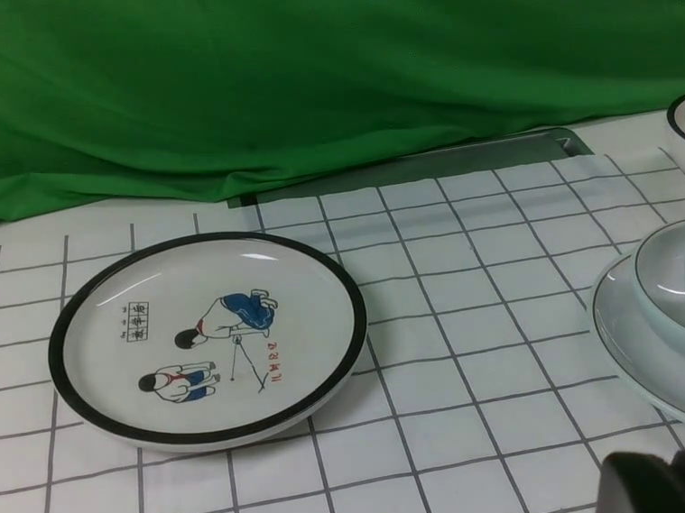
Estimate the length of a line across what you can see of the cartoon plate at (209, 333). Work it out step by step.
True span: about 18.3 cm
Opposite edges: (56, 386), (361, 299)
Span in the image = sqrt((361 - 56)^2 + (386 - 299)^2) = 317 px
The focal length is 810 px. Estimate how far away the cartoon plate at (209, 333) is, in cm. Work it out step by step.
Distance from the camera = focal length * true span / span in the image = 810 * 18.3 / 317 = 46.8 cm
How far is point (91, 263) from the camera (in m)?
0.58
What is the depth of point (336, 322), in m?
0.49
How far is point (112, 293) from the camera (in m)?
0.53
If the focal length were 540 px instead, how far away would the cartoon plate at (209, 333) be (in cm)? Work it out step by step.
Distance from the camera = focal length * true span / span in the image = 540 * 18.3 / 317 = 31.2 cm
